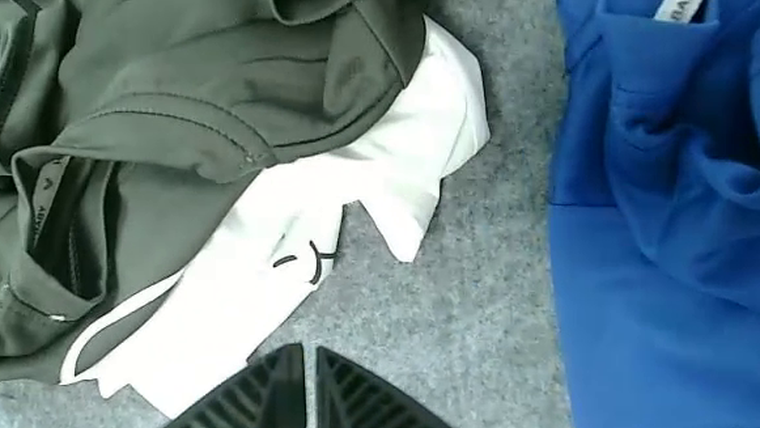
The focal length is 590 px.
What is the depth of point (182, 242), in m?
0.208
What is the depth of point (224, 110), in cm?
18.8
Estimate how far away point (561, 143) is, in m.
0.208
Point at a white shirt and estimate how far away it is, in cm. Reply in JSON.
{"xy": [264, 274], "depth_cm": 22.6}
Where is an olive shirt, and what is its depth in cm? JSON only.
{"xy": [160, 117], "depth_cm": 19.2}
